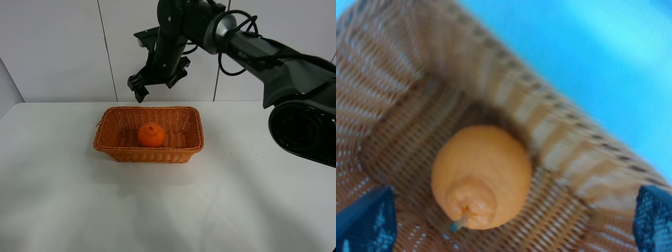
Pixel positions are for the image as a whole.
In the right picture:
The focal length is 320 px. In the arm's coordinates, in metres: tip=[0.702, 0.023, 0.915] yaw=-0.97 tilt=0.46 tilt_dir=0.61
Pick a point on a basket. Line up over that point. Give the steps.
Basket: pixel (415, 47)
Where the gripper would land: (509, 177)
Error right in the picture ≈ -0.078 m
Error up in the picture ≈ 0.108 m
Picture right, in the arm's axes = (cos(yaw), sin(yaw)) = (cos(-0.97), sin(-0.97)) = (0.565, -0.825)
Picture up, in the arm's axes = (-sin(yaw), cos(yaw)) = (0.825, 0.565)
Move = error right × picture right + error up × picture up = -0.078 × (0.565, -0.825) + 0.108 × (0.825, 0.565) = (0.045, 0.125) m
Target = tip + move = (0.702, 0.023) + (0.045, 0.125) = (0.747, 0.148) m
Length of the move = √(0.045² + 0.125²) = 0.133 m
Lined up before the move (within 0.02 m)? 0.133 ≥ 0.02, so no
